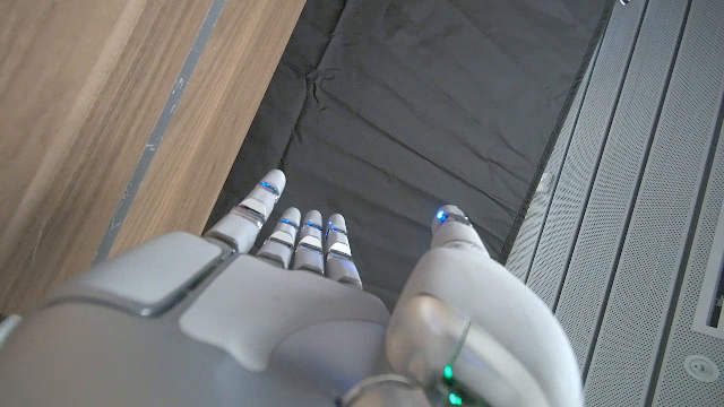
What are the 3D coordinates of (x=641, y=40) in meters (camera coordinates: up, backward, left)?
(0.748, -1.198, -1.359)

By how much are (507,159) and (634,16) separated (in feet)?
3.950

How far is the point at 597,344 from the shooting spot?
1017 millimetres

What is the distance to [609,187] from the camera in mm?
1143

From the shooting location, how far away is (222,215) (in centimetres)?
54.8

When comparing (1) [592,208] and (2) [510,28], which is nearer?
(2) [510,28]

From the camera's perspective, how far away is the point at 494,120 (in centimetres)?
78.0

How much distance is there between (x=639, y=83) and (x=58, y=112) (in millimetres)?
1861

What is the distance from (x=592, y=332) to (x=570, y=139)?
34.91 inches

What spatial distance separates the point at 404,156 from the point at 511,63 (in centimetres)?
45.1

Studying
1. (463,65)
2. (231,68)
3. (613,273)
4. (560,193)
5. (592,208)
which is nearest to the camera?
(231,68)

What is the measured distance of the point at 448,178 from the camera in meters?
0.749

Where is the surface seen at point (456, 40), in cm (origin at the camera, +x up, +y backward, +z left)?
(45.7, -73.1, -28.9)

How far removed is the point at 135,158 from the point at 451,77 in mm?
773

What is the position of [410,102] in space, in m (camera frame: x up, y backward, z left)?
(0.279, -0.704, -0.149)

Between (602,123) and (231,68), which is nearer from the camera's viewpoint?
(231,68)

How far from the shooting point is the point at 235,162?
0.552 metres

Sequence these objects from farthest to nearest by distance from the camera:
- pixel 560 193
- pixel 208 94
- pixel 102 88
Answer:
pixel 560 193 → pixel 208 94 → pixel 102 88

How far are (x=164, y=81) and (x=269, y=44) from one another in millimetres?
252

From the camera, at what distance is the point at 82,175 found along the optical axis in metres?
0.173

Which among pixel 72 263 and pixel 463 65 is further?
pixel 463 65

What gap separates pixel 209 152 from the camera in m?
0.355

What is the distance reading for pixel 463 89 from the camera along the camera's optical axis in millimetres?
750
